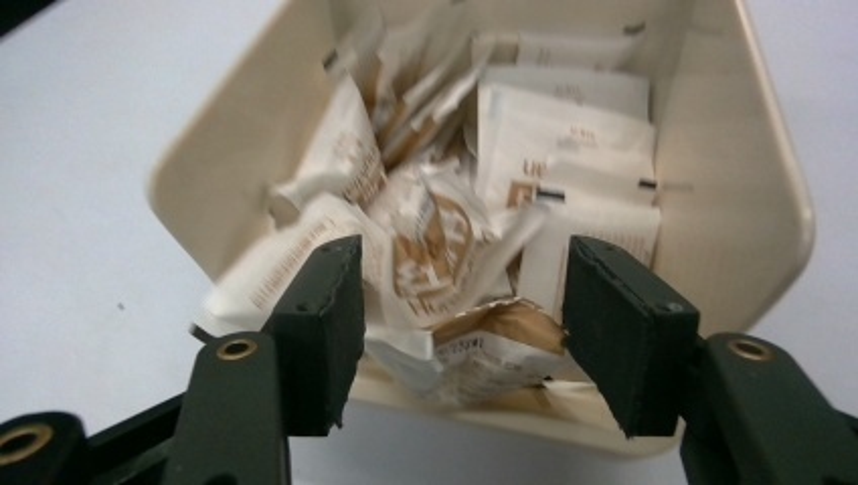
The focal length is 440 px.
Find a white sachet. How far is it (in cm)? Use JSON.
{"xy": [340, 170], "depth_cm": 15.7}
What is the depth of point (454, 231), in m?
0.119
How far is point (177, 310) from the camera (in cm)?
21.9
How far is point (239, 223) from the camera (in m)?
0.135
